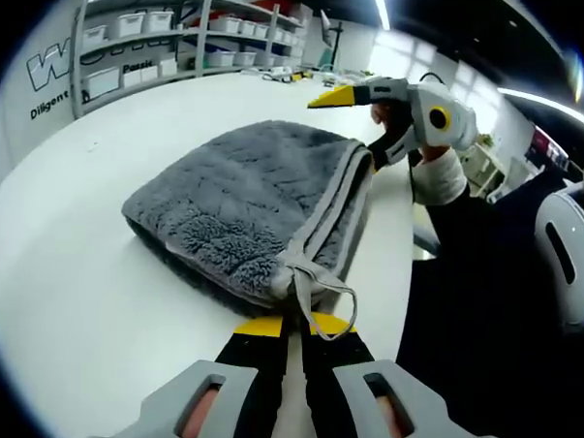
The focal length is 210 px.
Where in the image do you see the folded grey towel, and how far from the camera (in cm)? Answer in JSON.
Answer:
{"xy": [239, 205], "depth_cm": 14.0}

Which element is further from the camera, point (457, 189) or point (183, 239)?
point (457, 189)

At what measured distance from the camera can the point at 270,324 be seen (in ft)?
0.311

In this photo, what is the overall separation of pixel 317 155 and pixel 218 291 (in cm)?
14.6

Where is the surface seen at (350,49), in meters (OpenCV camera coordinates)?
(1.667, -4.860, 4.248)

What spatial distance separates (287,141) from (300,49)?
5.332m

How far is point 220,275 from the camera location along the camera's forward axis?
0.364 feet

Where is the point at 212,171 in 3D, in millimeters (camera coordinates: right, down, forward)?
(-67, -41, 163)

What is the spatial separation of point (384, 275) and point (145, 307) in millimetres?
206

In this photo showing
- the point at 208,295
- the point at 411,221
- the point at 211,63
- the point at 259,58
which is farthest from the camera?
the point at 259,58

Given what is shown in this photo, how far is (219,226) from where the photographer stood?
4.94 inches

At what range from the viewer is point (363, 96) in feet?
0.636

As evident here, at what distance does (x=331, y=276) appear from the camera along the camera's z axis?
0.119 metres

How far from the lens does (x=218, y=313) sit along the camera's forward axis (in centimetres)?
12.7

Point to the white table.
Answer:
(65, 281)

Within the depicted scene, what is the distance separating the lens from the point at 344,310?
0.477ft

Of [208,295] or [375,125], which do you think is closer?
[208,295]

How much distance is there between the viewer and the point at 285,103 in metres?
0.565

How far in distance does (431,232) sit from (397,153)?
30.5 cm
